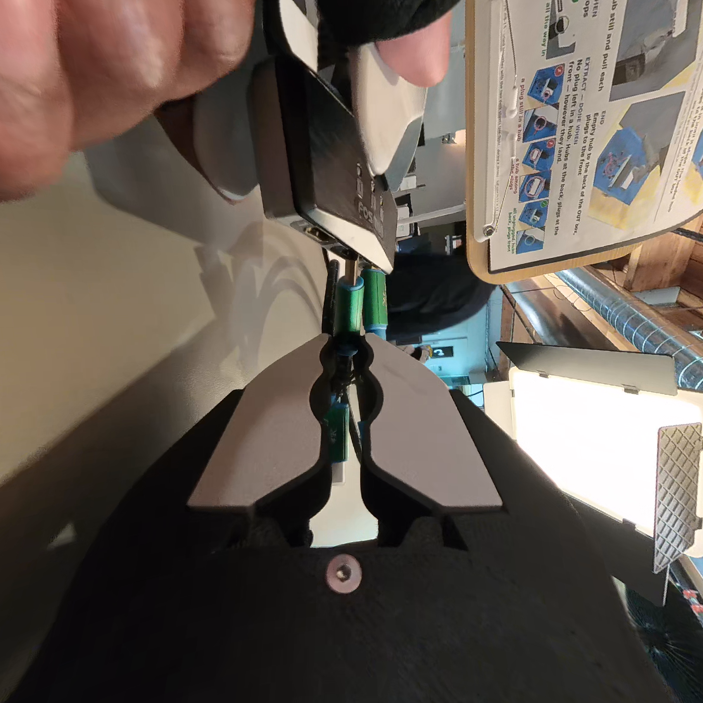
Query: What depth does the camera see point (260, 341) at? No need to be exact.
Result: 17 cm.
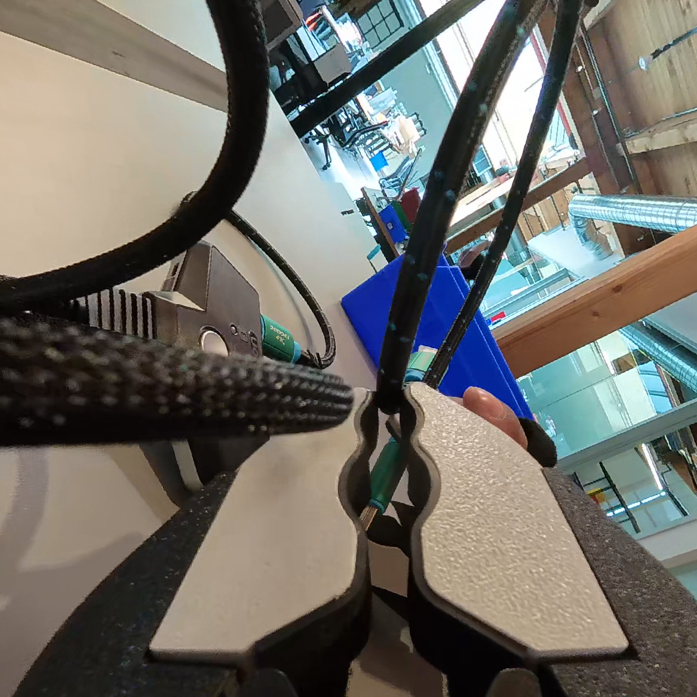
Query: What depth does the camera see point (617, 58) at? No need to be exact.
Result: 526 cm.
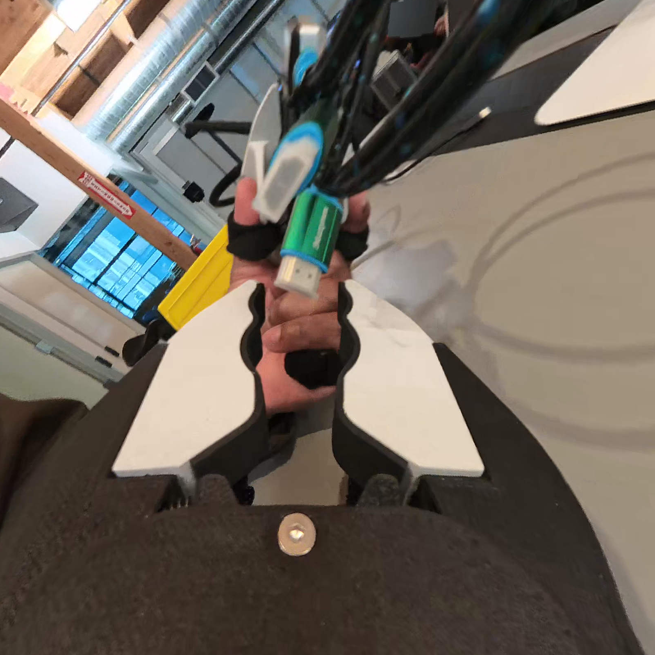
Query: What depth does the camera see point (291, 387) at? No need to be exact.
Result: 19 cm.
